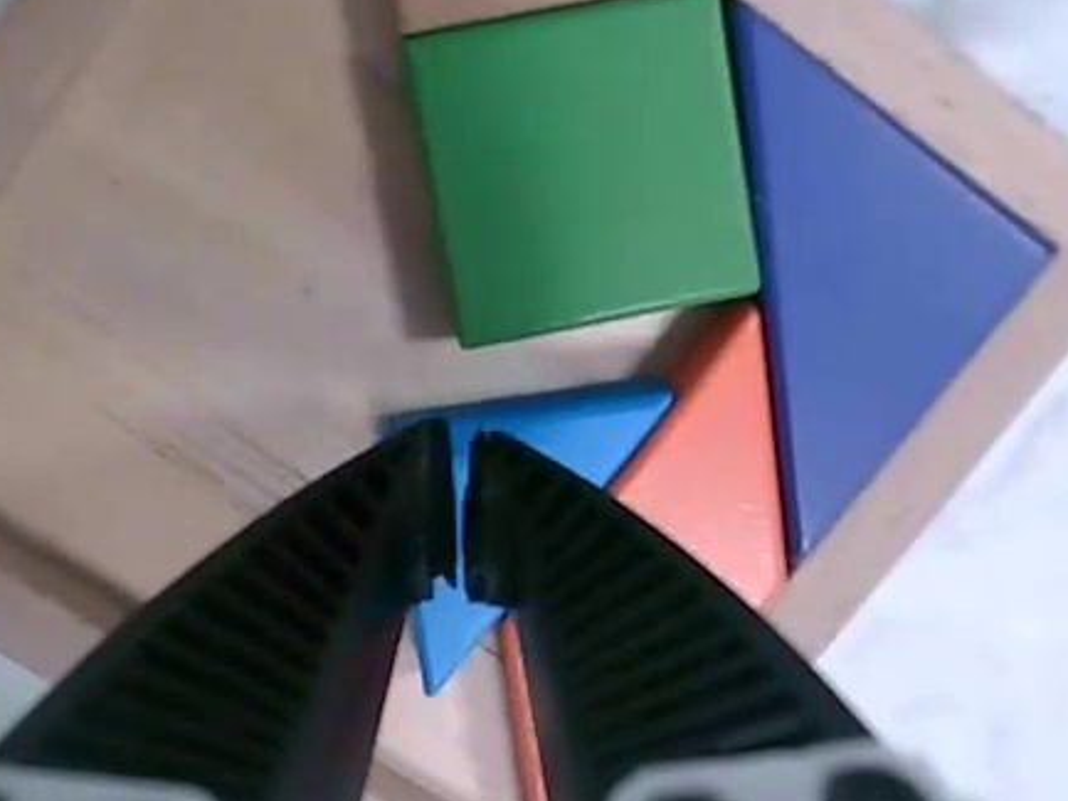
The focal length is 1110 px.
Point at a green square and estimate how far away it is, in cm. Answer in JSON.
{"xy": [575, 124], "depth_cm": 12.1}
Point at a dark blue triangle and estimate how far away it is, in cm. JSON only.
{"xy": [894, 264], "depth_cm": 12.6}
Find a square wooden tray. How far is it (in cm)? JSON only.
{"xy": [144, 296], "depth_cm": 13.0}
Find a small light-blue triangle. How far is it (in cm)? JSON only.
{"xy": [593, 427], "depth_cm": 12.8}
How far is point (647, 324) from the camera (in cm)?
13.2
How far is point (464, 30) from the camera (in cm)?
11.9
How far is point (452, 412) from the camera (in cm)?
13.3
